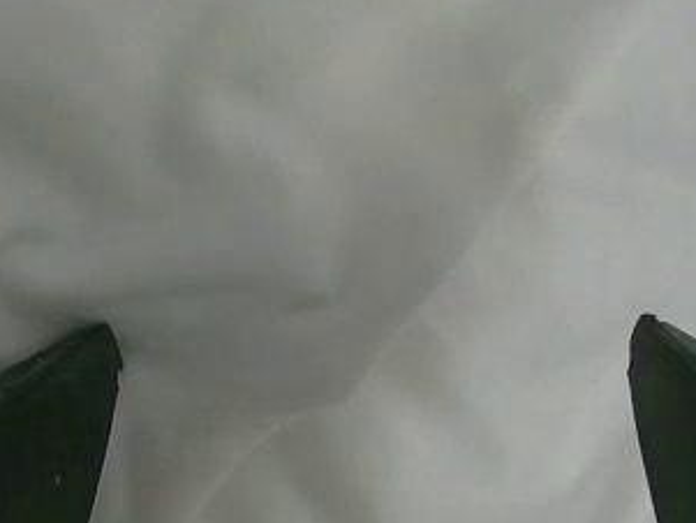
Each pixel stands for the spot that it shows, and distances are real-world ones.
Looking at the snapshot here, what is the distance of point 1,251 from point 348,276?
0.194 ft

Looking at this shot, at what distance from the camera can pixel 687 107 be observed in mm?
183

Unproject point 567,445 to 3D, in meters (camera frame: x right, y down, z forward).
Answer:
(0.049, 0.041, 0.200)

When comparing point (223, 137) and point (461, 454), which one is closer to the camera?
point (223, 137)

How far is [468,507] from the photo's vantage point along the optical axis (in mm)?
195

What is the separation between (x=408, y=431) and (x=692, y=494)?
72 millimetres

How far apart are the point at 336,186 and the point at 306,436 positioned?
4.9 centimetres

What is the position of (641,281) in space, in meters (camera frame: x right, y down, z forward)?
(0.063, 0.004, 0.193)

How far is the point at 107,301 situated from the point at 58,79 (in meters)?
0.037

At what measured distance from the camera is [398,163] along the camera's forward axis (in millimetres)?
162

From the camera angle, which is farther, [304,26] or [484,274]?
[484,274]

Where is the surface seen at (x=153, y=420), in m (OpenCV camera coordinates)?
(-0.034, 0.028, 0.161)

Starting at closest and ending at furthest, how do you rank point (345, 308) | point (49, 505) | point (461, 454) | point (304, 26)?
1. point (49, 505)
2. point (304, 26)
3. point (345, 308)
4. point (461, 454)

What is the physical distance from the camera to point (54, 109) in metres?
0.136

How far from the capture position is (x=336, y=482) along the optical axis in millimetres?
180

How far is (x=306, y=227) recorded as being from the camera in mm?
160

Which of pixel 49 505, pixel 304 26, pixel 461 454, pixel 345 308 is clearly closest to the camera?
pixel 49 505

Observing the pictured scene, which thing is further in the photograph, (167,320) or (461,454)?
(461,454)

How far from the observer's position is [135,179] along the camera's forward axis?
0.146 m

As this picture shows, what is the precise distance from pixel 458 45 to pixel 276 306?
0.186ft

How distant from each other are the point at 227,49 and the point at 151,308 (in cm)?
4.5

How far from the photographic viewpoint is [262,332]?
164mm

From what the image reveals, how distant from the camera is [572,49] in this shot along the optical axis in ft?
0.551
